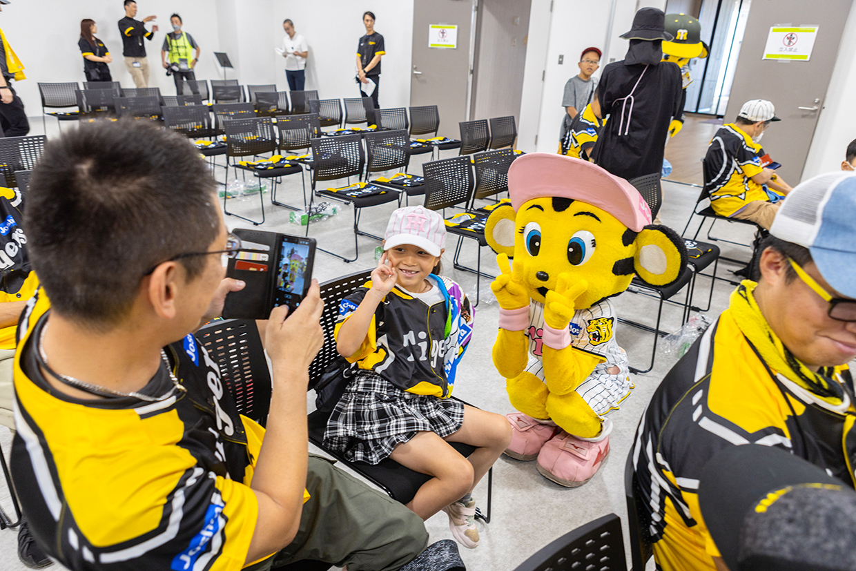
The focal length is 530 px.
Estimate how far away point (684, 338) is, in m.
3.23
